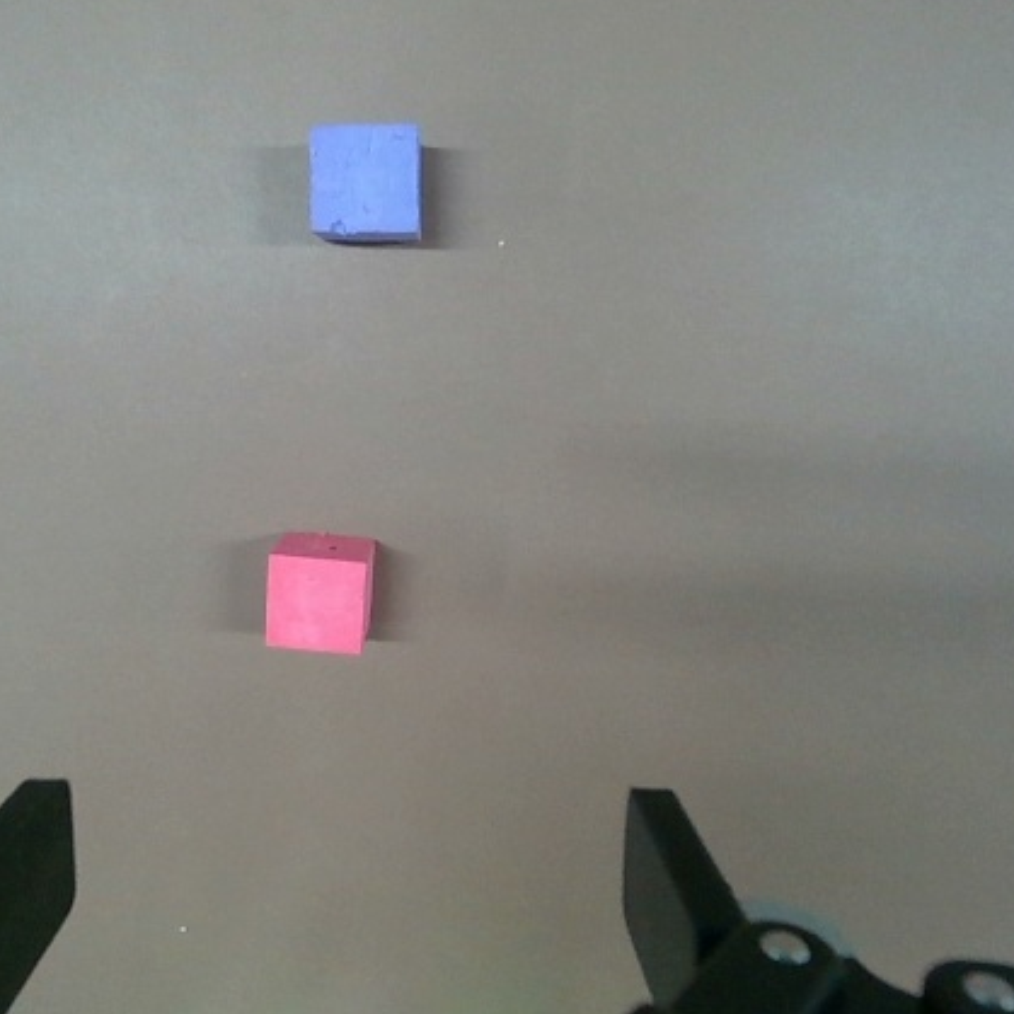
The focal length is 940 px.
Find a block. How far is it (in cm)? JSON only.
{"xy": [366, 168], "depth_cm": 52.8}
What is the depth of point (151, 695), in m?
0.648
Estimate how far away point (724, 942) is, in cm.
11.3
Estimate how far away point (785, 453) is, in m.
0.602
